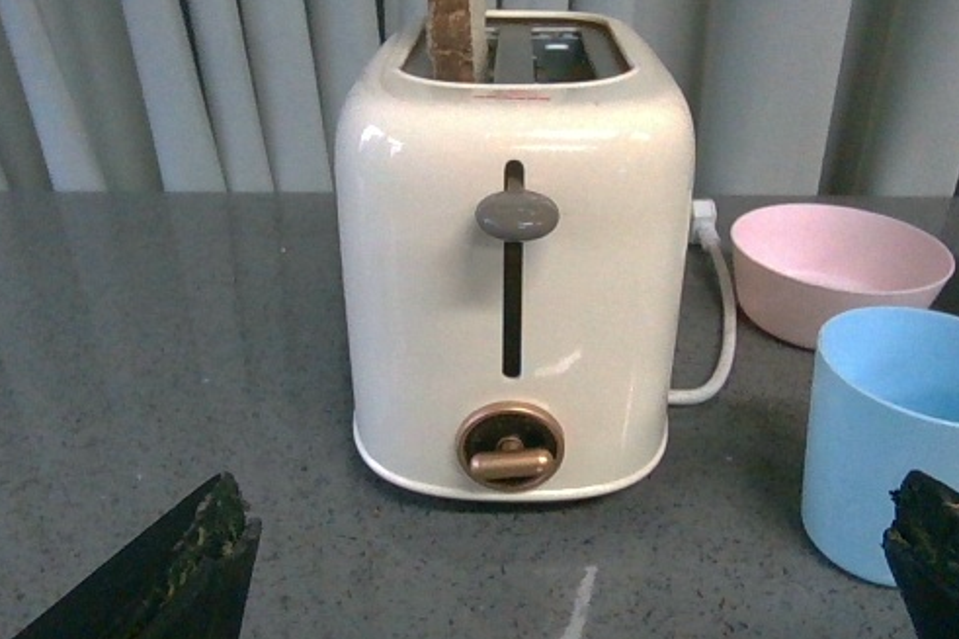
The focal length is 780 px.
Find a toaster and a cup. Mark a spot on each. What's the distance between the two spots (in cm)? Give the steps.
Toaster: at (514, 206), depth: about 22.1 cm
Cup: at (940, 395), depth: about 29.7 cm
Difference across the image: about 17.7 cm
Depth difference = 29.7 - 22.1 = 7.6 cm
Total distance = sqrt(difference across the image^2 + depth difference^2) = sqrt(17.7^2 + 7.6^2) = 19.3 cm
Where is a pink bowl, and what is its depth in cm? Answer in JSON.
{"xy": [809, 260], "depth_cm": 49.1}
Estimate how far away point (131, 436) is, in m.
0.36
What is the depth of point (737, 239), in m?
0.44
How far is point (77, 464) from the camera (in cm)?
34.0
